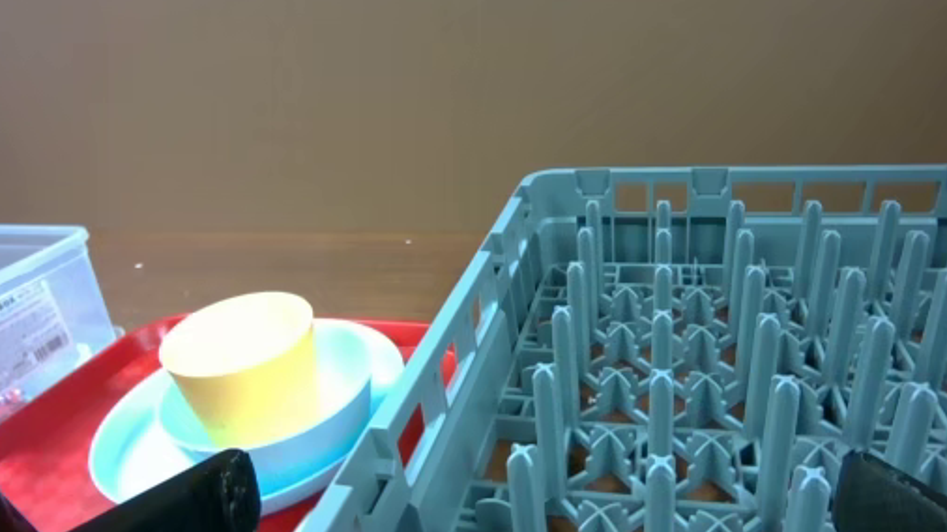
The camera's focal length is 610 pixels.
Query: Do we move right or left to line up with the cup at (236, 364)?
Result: The cup at (236, 364)? left.
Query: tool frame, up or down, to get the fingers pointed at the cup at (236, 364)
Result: It's down in the gripper's frame.
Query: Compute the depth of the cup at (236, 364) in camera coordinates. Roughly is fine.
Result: Maybe 30 centimeters.
